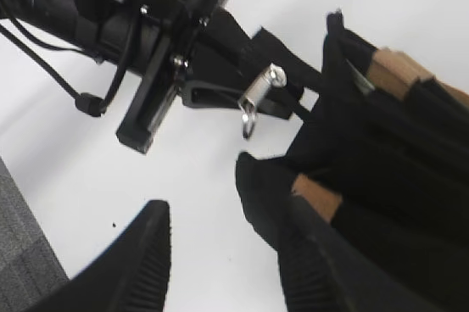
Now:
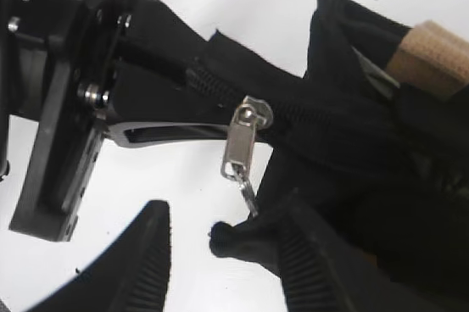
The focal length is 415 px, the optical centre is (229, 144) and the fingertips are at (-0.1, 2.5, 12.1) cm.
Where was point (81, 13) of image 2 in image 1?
[183, 10]
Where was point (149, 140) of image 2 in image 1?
[204, 103]
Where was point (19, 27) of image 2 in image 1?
[147, 11]
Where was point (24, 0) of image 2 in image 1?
out of view
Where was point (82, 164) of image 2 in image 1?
[162, 106]
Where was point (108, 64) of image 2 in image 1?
[190, 45]
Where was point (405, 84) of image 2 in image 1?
[377, 87]
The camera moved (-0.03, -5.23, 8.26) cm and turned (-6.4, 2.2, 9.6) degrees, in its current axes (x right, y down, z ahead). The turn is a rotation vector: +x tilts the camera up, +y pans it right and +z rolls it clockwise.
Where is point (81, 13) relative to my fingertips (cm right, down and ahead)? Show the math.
Same point in image 1: (183, 10)
Lens distortion: small
Without the rotation = (183, 10) rotated by (6.4, -2.2, -9.6) degrees = (138, -33)
Shift in x = 138 - 81 = 57 px
Pixels from centre = 138 - 229 = -91 px
Depth = (focal length · move right - pixels from centre · move ahead) / shift = (415 · (-0.03) - (-91) · 8.26) / 57 = (-12.45 - (-751.66)) / 57 = 739.21 / 57 = 13.0 cm
Right of the camera = (x - centre x) · depth / focal length = (81 - 229) · 13.0 / 415 = -4.6 cm
Down from the camera = (y - centre y) · depth / focal length = (13 - 144) · 13.0 / 415 = -4.1 cm
From the fingertips = (right, down, depth) - fingertips = (-4.6, -4.1, 13.0) - (-0.1, 2.5, 12.1) = (-4.5, -6.6, 0.9) cm
If I closed now, would that point be between the fingertips? no
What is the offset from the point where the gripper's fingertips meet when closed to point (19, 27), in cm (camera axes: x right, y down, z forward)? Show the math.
Same point in image 1: (147, 11)
Lens distortion: small
Without the rotation = (147, 11) rotated by (6.4, -2.2, -9.6) degrees = (100, -26)
Shift in x = 100 - 19 = 81 px
Pixels from centre = 100 - 229 = -129 px
Depth = (focal length · move right - pixels from centre · move ahead) / shift = (415 · (-0.03) - (-129) · 8.26) / 81 = (-12.45 - (-1065.54)) / 81 = 1053.09 / 81 = 13.0 cm
Right of the camera = (x - centre x) · depth / focal length = (19 - 229) · 13.0 / 415 = -6.6 cm
Down from the camera = (y - centre y) · depth / focal length = (27 - 144) · 13.0 / 415 = -3.7 cm
From the fingertips = (right, down, depth) - fingertips = (-6.6, -3.7, 13.0) - (-0.1, 2.5, 12.1) = (-6.5, -6.2, 0.9) cm
If I closed now, would that point be between the fingertips? no
